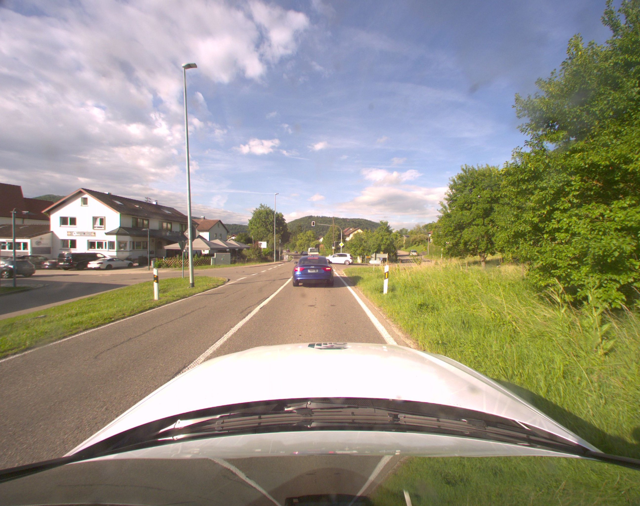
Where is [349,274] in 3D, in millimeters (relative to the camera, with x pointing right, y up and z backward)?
(1647, -1504, -16142)

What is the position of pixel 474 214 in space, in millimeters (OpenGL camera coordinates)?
(10241, 2511, -16363)

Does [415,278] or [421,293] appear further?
[415,278]

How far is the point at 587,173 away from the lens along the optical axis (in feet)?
17.1

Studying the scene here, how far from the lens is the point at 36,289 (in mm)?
14965

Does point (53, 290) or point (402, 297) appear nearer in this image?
point (402, 297)

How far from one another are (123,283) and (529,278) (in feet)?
70.6

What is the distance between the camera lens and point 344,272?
1668 centimetres

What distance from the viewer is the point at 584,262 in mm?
4689

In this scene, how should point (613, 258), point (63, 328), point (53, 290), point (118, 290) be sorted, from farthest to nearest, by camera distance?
point (53, 290) > point (118, 290) > point (63, 328) > point (613, 258)

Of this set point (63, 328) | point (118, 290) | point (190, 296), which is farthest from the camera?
point (118, 290)

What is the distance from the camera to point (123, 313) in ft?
20.6

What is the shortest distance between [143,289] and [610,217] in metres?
17.7

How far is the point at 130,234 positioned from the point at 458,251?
128 ft

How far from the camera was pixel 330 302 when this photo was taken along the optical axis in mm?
7278

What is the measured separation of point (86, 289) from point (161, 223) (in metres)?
27.9

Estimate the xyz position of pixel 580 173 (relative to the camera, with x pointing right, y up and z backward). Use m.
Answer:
(5.71, 1.71, -5.34)

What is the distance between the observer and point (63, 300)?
40.1 feet

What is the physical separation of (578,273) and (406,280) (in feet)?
18.4

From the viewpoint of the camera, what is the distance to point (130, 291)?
13.0 metres

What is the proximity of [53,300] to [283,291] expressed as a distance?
499 inches

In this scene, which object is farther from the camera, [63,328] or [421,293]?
[421,293]

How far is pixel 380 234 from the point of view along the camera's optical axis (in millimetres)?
35997
